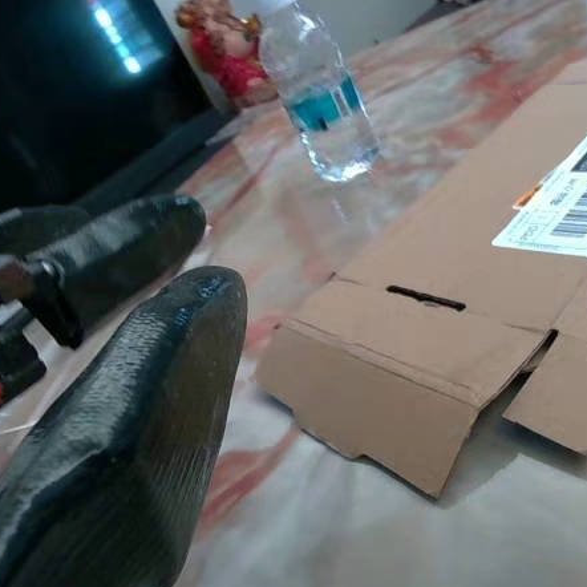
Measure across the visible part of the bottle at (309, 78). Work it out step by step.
Real span ~ 5.0 cm
Edge pixels: (279, 94), (343, 62)
Span in the image = sqrt((343 - 279)**2 + (94 - 62)**2) = 72 px
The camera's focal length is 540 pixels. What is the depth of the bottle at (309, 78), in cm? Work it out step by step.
Distance = focal length * real span / span in the image = 540 * 5.0 / 72 = 37.5 cm
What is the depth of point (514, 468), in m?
0.148
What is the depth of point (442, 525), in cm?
14.4
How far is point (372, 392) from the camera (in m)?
0.190
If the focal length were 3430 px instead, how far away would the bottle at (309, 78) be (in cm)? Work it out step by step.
Distance = focal length * real span / span in the image = 3430 * 5.0 / 72 = 238.2 cm
